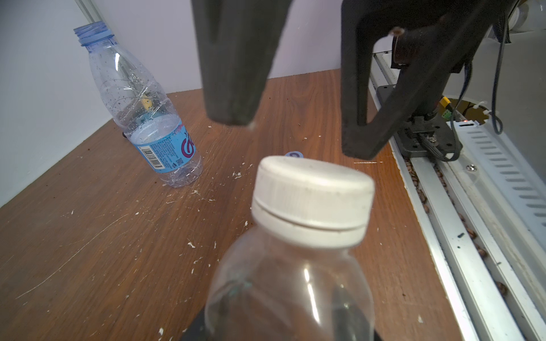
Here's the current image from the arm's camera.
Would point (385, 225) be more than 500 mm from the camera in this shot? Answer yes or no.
No

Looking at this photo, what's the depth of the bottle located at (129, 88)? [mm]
About 213 mm from the camera.

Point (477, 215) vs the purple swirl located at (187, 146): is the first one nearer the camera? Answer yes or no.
Yes

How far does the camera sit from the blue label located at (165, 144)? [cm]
I'd say 25.6 cm.

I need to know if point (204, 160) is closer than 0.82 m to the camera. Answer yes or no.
Yes

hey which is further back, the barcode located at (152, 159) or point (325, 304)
The barcode located at (152, 159) is further.

